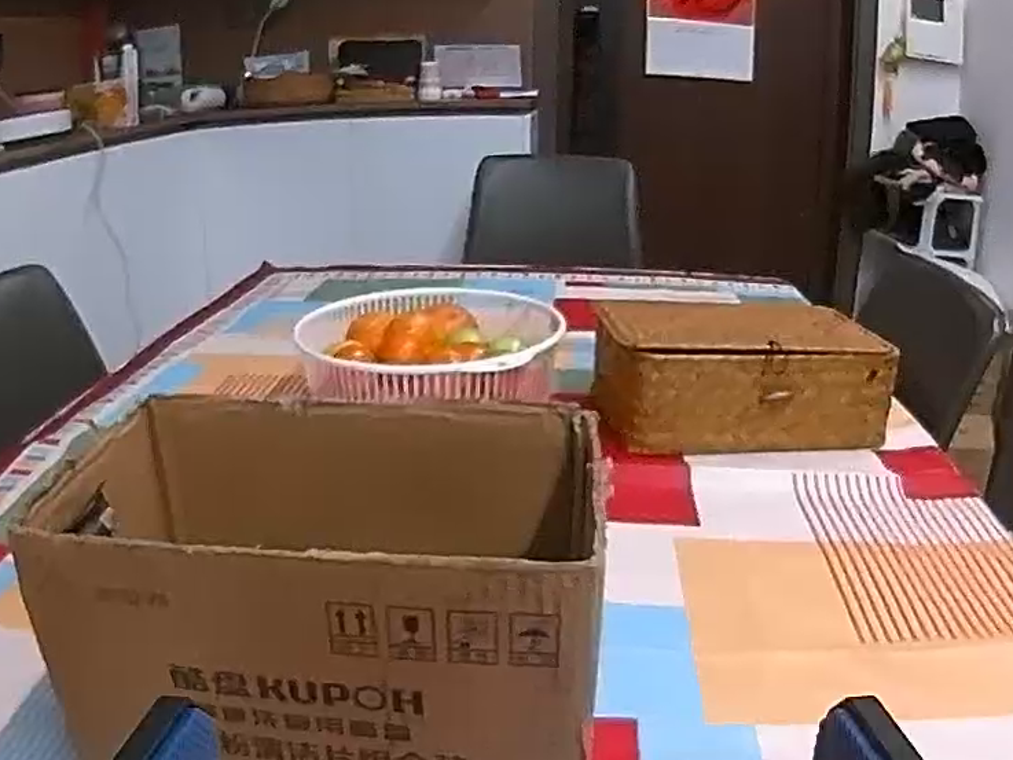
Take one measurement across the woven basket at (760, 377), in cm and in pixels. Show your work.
Real size ≈ 26.7 cm
Edge pixels: (595, 377), (894, 377)
Apparent size = 894 - 595 = 299 px
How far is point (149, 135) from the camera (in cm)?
174.7
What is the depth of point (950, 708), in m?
0.409
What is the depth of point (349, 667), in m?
0.294
